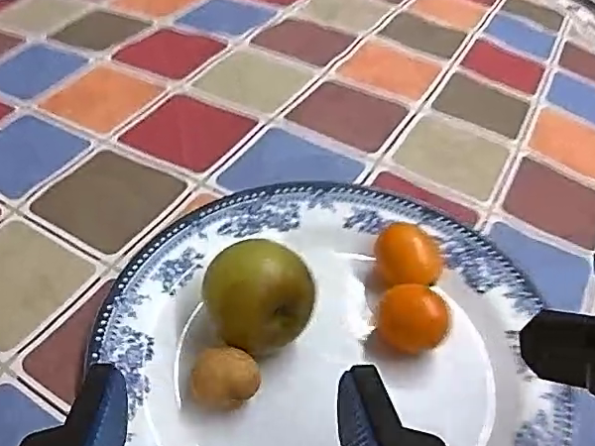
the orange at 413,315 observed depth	254 mm
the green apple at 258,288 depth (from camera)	244 mm
